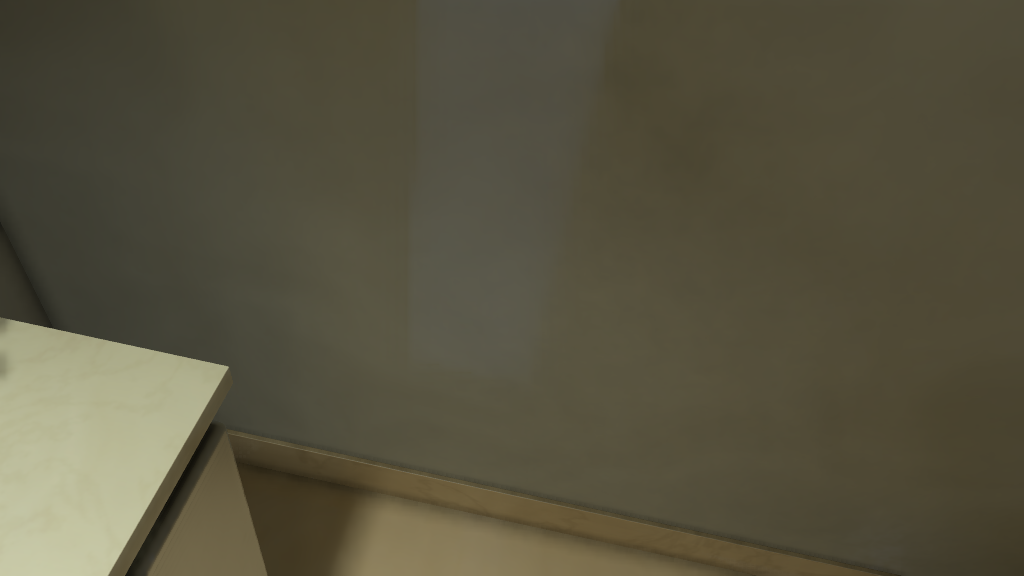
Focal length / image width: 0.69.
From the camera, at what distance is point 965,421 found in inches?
46.16

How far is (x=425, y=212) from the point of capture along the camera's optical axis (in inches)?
41.39

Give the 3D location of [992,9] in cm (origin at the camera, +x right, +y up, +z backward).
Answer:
(49.7, 28.8, -73.5)

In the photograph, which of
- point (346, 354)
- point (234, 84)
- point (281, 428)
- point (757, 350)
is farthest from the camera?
point (281, 428)

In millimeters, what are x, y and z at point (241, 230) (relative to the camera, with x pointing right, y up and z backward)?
(-434, 92, -1141)

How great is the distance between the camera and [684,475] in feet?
4.641

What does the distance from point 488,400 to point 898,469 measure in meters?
0.757

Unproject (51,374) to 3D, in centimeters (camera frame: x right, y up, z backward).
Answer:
(-46.4, -8.7, -71.6)

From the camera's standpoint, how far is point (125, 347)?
0.750 metres

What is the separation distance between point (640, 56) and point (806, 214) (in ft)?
1.043

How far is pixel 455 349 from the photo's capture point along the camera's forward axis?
126.0 cm

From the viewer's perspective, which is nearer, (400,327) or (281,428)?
(400,327)

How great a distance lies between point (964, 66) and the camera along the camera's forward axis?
30.69 inches

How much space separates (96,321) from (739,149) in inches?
48.02

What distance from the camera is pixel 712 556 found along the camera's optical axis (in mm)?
1597

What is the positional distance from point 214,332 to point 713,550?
1.150 m

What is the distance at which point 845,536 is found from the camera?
147.2cm

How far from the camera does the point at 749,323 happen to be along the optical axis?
1.099m

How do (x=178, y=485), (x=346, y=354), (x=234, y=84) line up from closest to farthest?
(x=178, y=485), (x=234, y=84), (x=346, y=354)

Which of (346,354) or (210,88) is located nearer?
(210,88)

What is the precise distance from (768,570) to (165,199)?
1.447 m

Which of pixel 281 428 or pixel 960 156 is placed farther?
pixel 281 428

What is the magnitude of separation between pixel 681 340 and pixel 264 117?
0.715 m
